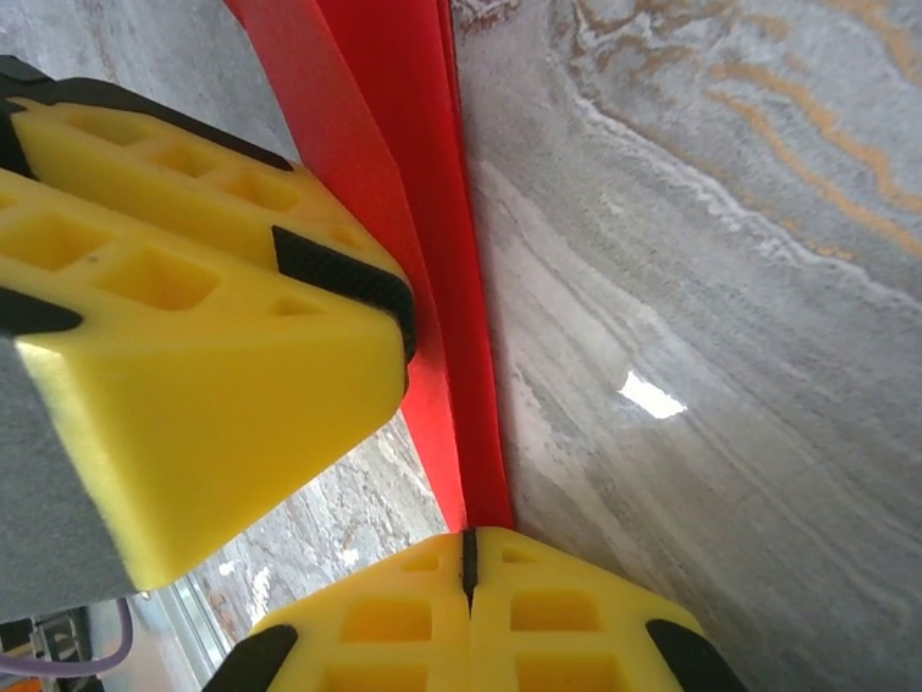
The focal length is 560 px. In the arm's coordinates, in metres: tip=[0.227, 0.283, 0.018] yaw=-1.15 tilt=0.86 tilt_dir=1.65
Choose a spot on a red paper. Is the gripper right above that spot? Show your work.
Red paper: at (360, 71)
Where the gripper would land: (495, 545)
Error right in the image ≈ -0.016 m
Error up in the image ≈ 0.079 m
Image right, in the arm's axes = (cos(yaw), sin(yaw)) = (cos(-1.15), sin(-1.15)) = (0.408, -0.913)
Image up, in the arm's axes = (-sin(yaw), cos(yaw)) = (0.913, 0.408)
Move = error right × image right + error up × image up = -0.016 × (0.408, -0.913) + 0.079 × (0.913, 0.408) = (0.066, 0.047) m
Goal = tip + move = (0.227, 0.283) + (0.066, 0.047) = (0.293, 0.330) m
Distance to move = √(0.066² + 0.047²) = 0.081 m
Lined up (within 0.02 m)? 0.081 ≥ 0.02, so no
